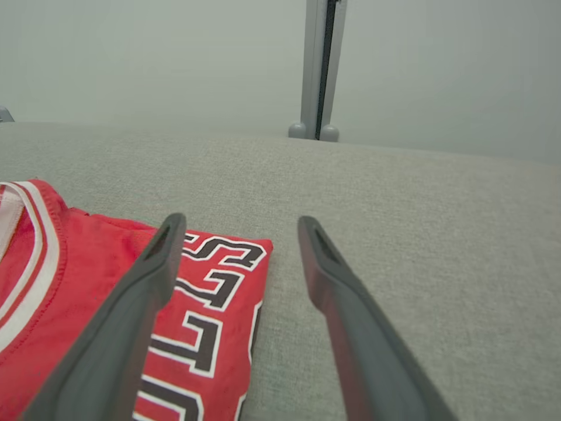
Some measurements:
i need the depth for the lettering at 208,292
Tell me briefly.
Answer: Roughly 6.2 inches.
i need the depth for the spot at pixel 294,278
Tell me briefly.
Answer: About 7.8 inches from the camera.
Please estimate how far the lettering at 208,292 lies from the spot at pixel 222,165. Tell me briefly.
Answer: Around 7.0 inches.
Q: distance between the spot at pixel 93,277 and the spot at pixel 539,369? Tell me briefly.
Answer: ~10.4 inches
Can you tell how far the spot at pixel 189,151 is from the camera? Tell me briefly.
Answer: It's about 13.1 inches away.
